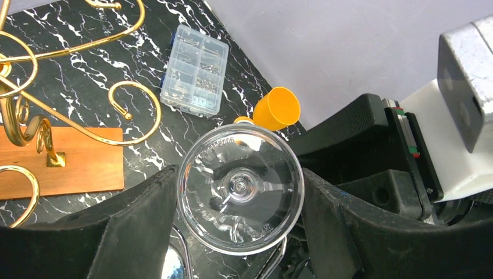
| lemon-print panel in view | false |
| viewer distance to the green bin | not visible |
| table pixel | (136, 52) |
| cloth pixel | not in view |
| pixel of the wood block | (87, 165) |
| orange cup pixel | (278, 108) |
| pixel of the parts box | (195, 70) |
